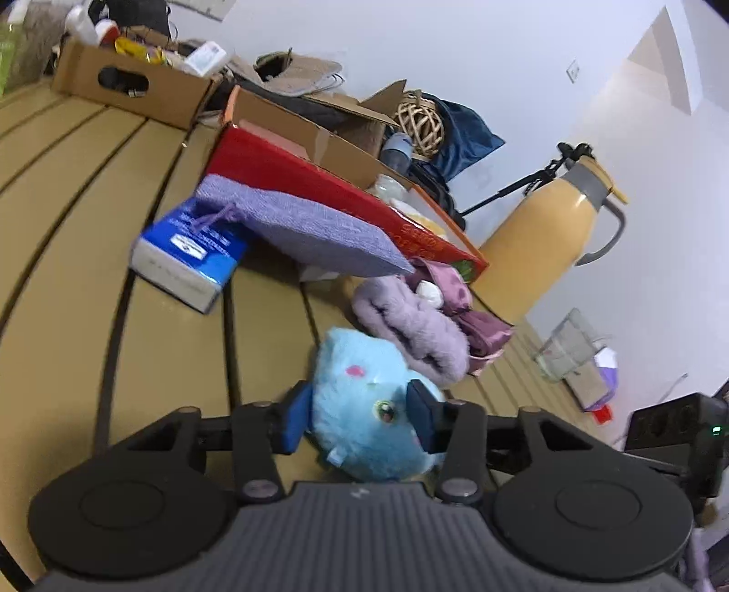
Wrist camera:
Identify the purple woven pouch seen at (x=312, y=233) and give its position relative to the camera as x, y, z in centimetres, using the axes x right, y forward, z up. Answer: (-2.8, 19.2, 4.2)
In the camera's frame, with x right, y forward, z up, what is the (x, y, z) position of the yellow thermos jug in centimetres? Answer: (27.6, 46.6, 10.0)
Report the vector from the camera to the blue tissue pack as three numbers in centimetres, with axes x right, y forward, z up. Answer: (-8.5, 15.2, 2.1)
Camera-frame coordinates of the light blue plush toy (x right, y forward, z up), in centimetres? Answer: (0.1, 13.9, -5.3)
